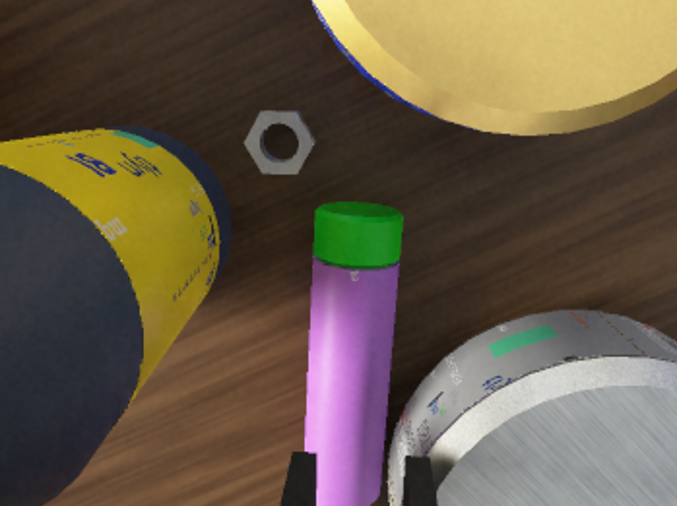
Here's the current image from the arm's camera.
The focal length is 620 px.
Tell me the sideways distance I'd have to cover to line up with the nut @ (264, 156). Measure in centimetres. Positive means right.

-2.1

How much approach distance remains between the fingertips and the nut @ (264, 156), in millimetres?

25

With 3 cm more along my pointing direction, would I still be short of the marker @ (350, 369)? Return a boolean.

False

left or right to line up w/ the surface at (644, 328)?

right

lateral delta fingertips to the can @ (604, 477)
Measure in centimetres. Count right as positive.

4.8

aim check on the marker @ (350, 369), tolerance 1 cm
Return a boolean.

False

